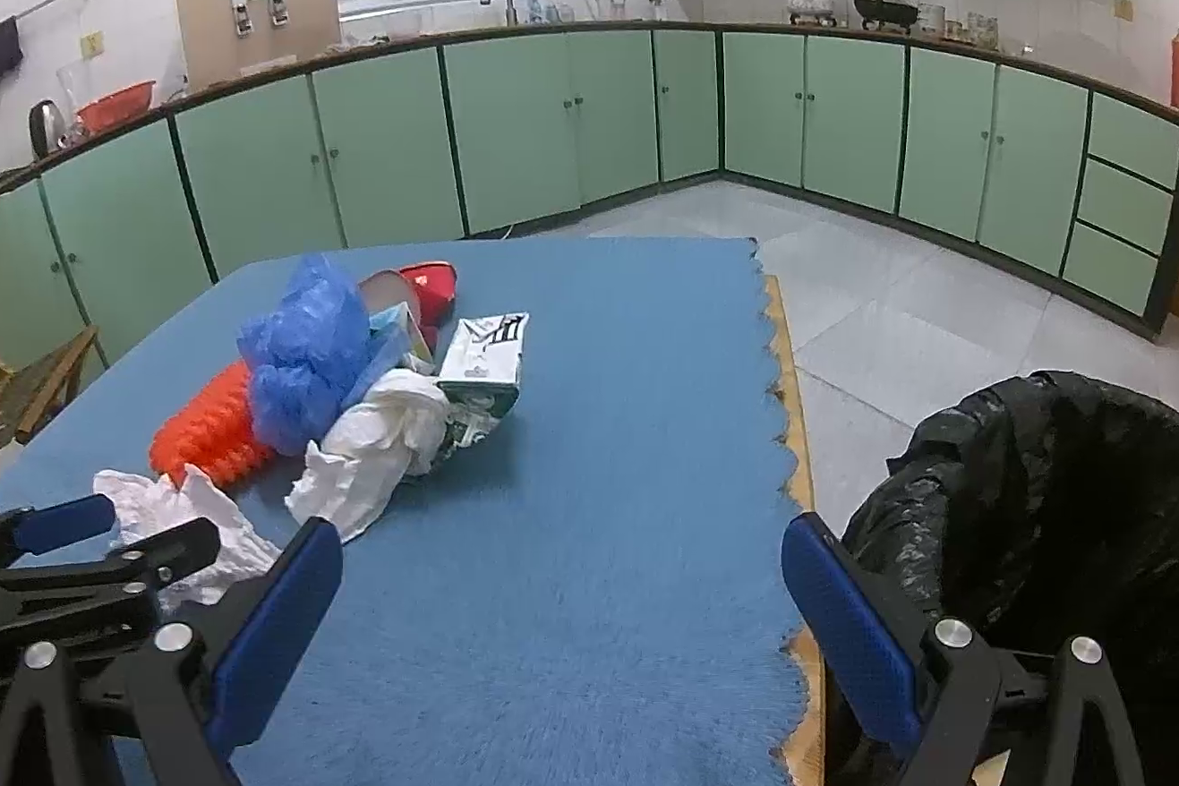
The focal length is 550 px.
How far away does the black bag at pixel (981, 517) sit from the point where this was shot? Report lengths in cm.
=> approx. 20.3 cm
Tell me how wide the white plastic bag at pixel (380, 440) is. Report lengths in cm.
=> approx. 3.9 cm
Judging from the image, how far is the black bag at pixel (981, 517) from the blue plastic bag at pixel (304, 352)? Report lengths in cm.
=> approx. 33.0 cm
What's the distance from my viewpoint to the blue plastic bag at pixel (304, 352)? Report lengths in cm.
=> approx. 22.7 cm
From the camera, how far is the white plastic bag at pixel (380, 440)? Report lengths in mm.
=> approx. 223 mm
